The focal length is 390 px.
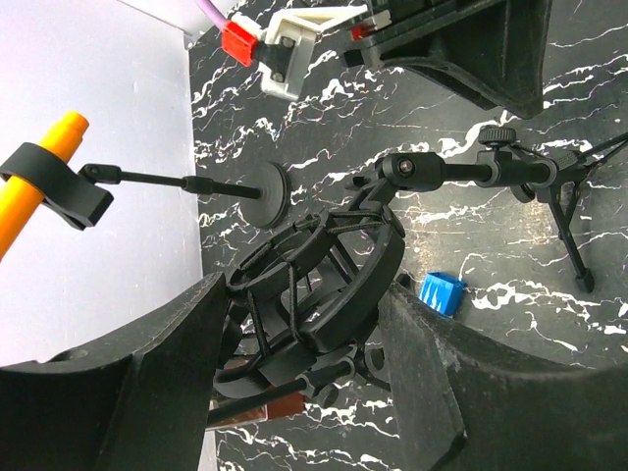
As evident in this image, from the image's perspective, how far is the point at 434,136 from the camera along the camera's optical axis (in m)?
0.441

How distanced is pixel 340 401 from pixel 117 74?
0.679 meters

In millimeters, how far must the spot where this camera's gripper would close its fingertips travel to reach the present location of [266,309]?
22

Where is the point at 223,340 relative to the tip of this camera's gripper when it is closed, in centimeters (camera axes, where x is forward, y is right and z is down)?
(-0.7, -2.9, 2.0)

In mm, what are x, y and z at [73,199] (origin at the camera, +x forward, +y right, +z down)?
(398, -244, -41)

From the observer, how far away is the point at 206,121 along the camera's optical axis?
755 millimetres

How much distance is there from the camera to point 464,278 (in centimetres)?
41.3

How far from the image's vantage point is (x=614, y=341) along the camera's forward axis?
0.327 metres

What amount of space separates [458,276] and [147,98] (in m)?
0.648

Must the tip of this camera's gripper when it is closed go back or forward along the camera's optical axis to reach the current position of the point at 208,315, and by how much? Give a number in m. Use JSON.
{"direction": "back", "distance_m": 0.029}

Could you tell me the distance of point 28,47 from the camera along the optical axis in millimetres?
598

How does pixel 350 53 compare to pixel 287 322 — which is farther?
pixel 350 53

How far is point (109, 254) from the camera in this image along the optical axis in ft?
2.080

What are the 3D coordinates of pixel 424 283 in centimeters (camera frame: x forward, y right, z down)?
(41.1, 12.6, 4.8)

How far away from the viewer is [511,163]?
251 millimetres

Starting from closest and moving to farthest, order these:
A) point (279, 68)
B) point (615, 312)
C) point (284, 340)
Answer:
point (284, 340)
point (279, 68)
point (615, 312)

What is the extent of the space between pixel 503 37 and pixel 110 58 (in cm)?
70.3

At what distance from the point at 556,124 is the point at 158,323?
0.403m

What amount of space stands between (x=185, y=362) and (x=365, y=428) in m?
0.457

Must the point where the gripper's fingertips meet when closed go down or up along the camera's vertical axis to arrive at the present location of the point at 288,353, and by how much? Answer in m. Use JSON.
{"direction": "down", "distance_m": 0.017}

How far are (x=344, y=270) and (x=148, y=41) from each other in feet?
2.621

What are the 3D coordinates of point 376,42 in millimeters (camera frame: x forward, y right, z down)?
(195, 36, -100)

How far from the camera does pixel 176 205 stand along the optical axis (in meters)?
0.736

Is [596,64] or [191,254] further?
[191,254]

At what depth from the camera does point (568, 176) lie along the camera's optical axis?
296 millimetres

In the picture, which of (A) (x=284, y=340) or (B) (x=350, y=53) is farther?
(B) (x=350, y=53)

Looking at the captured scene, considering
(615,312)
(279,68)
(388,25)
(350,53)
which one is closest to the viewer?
(388,25)
